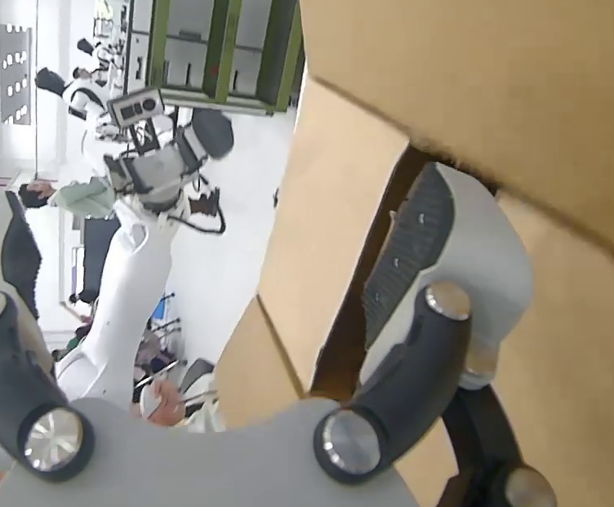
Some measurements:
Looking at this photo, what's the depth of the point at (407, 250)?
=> Around 9.7 cm
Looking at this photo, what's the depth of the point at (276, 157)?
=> Around 231.7 cm
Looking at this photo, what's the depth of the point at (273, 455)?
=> Around 6.2 cm
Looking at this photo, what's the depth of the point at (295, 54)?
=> Around 170.0 cm
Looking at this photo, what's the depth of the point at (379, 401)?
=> Around 7.2 cm
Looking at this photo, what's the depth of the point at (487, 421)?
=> Around 8.8 cm
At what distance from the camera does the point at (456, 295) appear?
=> Around 8.2 cm
